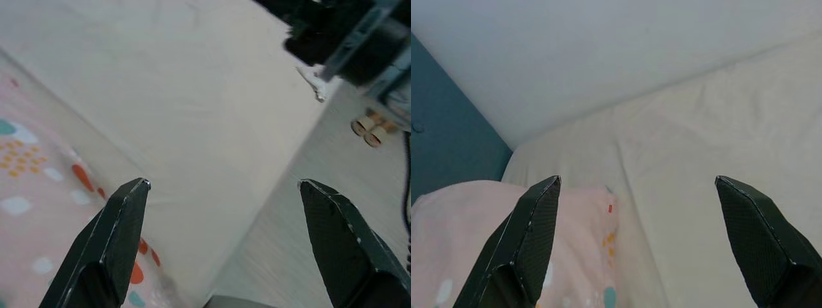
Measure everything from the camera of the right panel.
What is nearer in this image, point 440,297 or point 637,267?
point 440,297

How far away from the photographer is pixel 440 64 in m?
0.723

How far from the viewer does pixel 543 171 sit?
0.722 meters

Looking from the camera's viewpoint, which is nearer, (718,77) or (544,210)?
(544,210)

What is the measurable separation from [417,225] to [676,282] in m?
0.392

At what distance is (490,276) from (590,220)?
37.5 cm

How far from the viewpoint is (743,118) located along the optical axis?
0.605 metres

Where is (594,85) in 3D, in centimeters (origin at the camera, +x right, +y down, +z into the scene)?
(-7.1, -20.7, 81.1)

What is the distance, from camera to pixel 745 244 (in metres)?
0.088

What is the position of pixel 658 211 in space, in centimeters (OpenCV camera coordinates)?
(7.8, 11.6, 49.2)

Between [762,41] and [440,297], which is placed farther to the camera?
[762,41]

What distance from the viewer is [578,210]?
0.433 metres

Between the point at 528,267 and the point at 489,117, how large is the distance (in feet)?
2.811

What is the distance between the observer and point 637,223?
489 millimetres

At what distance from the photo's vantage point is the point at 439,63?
0.719 metres

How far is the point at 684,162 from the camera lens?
0.561m

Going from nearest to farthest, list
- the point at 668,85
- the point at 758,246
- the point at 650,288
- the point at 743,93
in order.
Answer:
the point at 758,246
the point at 650,288
the point at 743,93
the point at 668,85

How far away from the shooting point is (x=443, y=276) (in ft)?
1.004

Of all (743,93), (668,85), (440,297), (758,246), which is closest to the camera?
(758,246)

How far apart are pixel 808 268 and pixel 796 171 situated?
1.558ft

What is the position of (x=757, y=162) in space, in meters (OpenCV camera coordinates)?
(0.269, 0.022, 0.498)

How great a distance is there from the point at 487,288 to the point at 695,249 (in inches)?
16.02

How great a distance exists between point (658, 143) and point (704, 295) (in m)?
0.359
